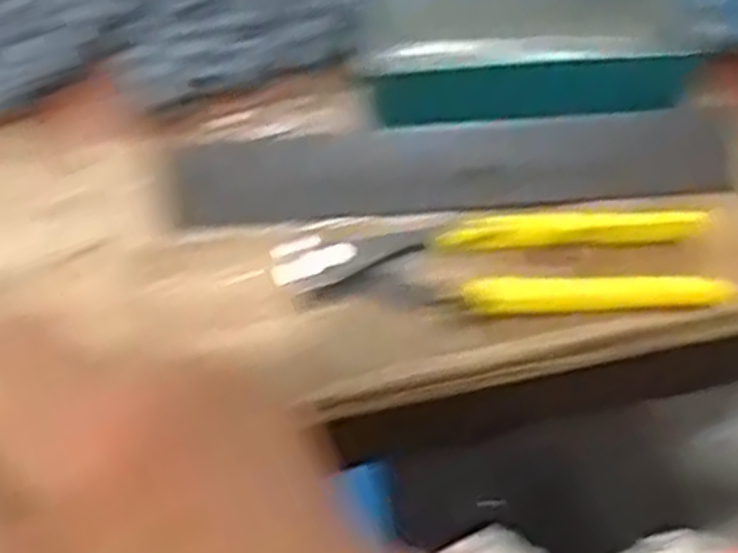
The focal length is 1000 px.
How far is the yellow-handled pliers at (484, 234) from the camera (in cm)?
39.7
